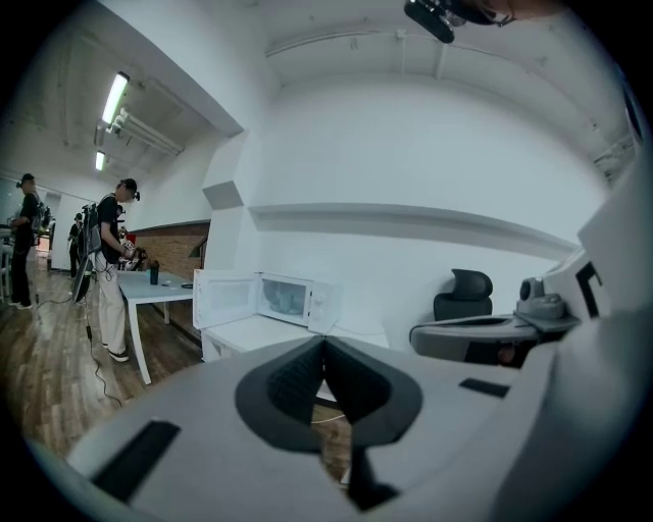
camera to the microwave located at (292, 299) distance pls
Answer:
Around 83.1 cm
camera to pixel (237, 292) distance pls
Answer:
Around 68.6 cm
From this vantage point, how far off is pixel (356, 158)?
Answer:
Around 86.7 cm
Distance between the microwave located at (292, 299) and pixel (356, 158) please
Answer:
Around 95.1 cm
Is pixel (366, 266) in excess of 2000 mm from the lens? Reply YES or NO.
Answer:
NO
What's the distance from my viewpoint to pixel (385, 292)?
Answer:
Around 92.0 cm
